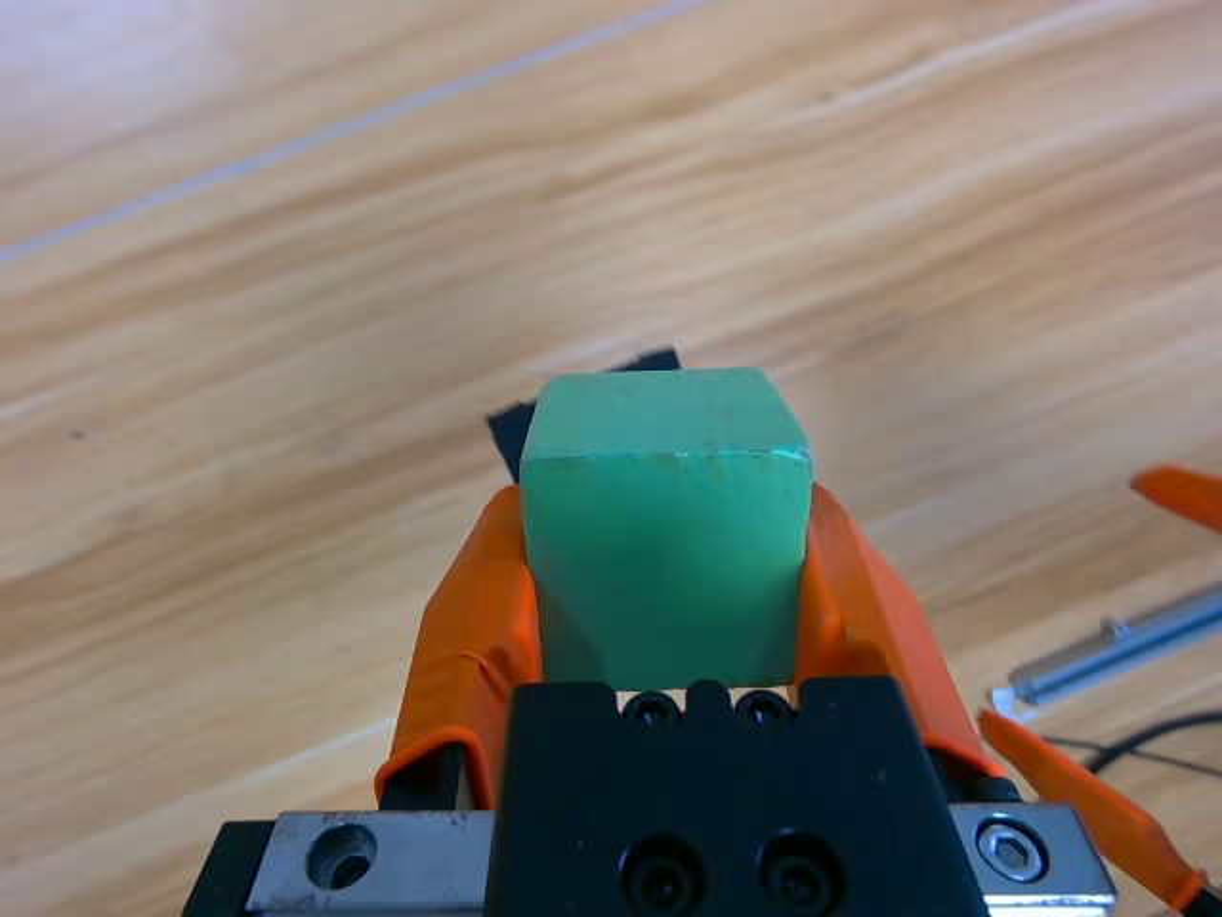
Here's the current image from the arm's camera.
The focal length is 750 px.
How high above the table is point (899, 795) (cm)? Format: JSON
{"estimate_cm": 32.6}
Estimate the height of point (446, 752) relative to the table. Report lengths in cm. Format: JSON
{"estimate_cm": 30.4}
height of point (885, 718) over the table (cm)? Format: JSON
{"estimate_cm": 31.7}
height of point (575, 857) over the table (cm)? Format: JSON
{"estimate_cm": 32.8}
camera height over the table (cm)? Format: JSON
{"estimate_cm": 38.7}
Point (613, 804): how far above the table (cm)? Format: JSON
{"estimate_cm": 32.3}
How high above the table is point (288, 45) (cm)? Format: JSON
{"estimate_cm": 0.0}
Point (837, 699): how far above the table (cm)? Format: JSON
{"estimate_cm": 31.4}
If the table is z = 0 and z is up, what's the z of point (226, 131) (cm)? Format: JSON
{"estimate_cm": 0.0}
